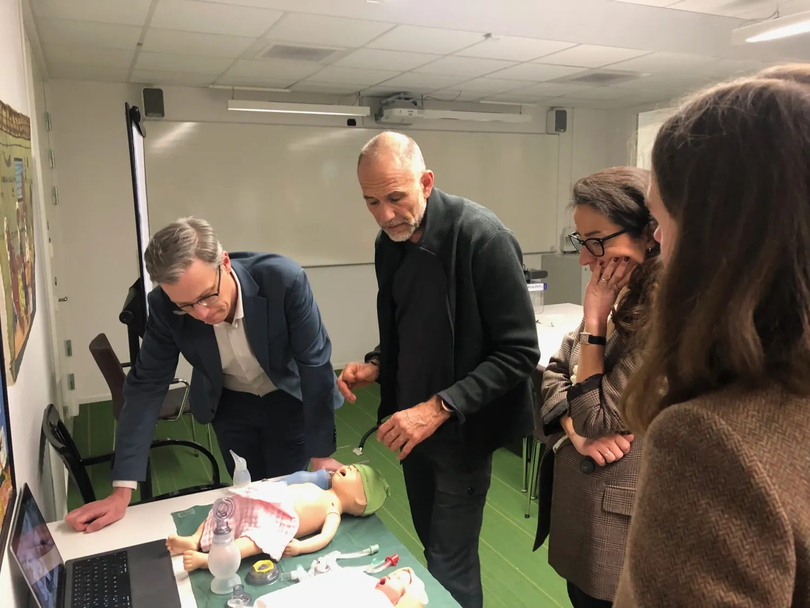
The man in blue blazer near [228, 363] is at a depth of 233 cm.
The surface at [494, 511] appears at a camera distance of 343 cm.
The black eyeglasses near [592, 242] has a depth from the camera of 184 cm.
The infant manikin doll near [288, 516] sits 195 cm from the camera.
